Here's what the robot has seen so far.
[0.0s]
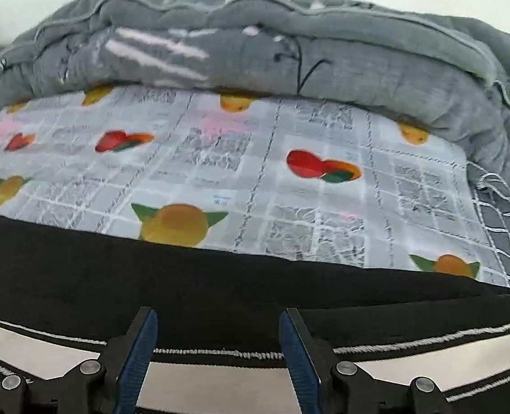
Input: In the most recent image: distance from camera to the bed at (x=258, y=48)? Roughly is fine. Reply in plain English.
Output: About 0.31 m.
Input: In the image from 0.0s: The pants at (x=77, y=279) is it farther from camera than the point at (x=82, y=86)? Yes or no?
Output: no
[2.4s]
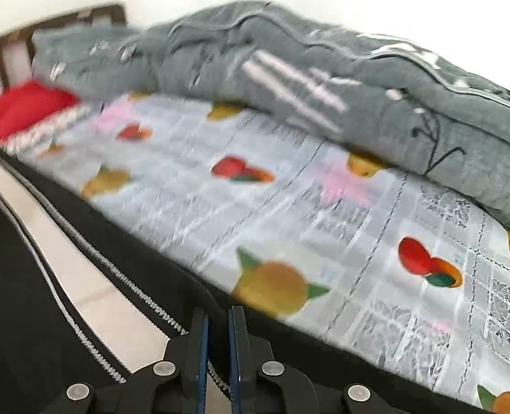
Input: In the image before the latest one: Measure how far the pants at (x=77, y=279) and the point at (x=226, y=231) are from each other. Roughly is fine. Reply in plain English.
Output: About 0.12 m.
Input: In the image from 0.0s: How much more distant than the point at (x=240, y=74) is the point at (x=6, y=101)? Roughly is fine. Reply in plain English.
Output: Close to 0.10 m.
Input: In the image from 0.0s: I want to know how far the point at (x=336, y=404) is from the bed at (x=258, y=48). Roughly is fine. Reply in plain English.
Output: Close to 0.35 m.
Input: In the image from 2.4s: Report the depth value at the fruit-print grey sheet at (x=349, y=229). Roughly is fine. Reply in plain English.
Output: Approximately 0.27 m.
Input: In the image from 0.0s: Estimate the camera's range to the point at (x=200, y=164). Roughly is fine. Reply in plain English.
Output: Looks like 0.29 m.
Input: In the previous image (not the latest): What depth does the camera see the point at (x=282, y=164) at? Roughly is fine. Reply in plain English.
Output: About 0.29 m.
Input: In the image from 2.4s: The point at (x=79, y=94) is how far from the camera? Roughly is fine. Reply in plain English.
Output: Maybe 0.64 m.
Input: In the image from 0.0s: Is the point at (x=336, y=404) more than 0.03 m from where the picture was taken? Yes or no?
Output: yes
